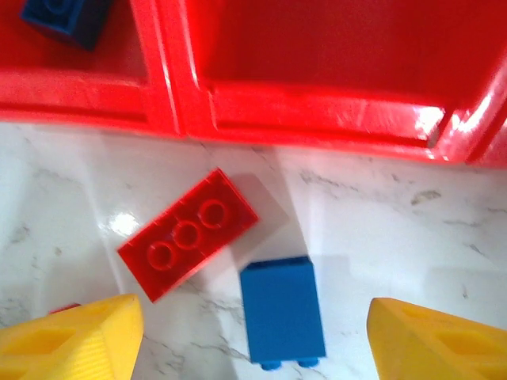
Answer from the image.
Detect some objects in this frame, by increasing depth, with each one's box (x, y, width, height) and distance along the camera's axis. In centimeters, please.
blue toy brick: [240, 256, 86, 114]; 12.8 cm
red toy brick: [118, 169, 140, 133]; 14.6 cm
red plastic tray: [0, 0, 507, 166]; 15.7 cm
blue toy brick: [21, 0, 91, 51]; 17.0 cm

